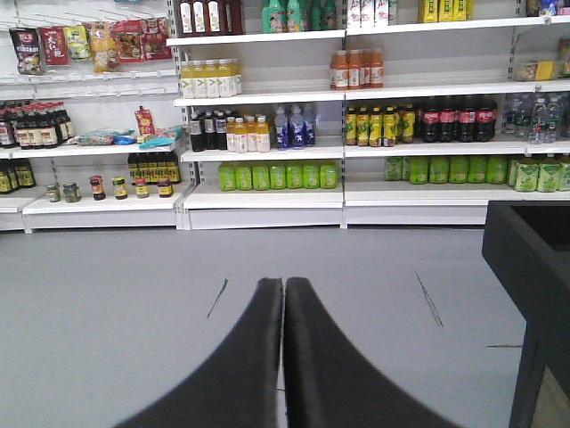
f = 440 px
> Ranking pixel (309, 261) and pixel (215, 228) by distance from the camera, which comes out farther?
Pixel (215, 228) is further away.
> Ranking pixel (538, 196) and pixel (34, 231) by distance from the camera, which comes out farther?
Pixel (34, 231) is further away.
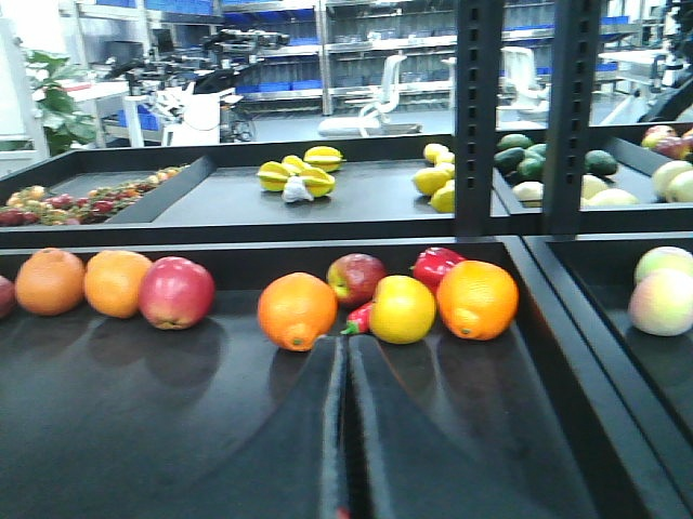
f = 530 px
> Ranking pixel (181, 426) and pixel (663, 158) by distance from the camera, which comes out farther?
Pixel (663, 158) is further away.
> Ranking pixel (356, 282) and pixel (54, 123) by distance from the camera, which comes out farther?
Pixel (54, 123) is further away.
